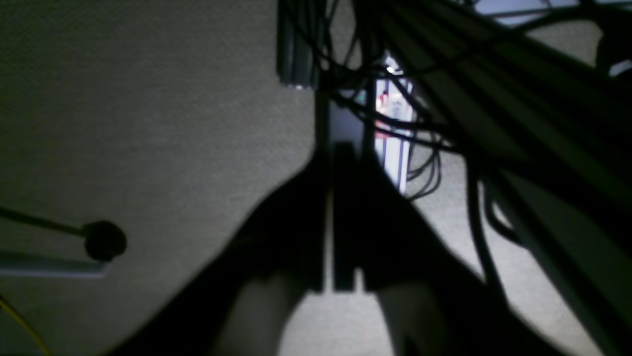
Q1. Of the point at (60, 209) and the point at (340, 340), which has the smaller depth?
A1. point at (60, 209)

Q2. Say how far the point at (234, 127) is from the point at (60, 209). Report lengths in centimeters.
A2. 43.9

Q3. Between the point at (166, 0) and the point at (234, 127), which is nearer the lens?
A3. point at (166, 0)

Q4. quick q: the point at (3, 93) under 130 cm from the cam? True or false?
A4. True.

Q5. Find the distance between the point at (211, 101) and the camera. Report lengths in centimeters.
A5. 64.4

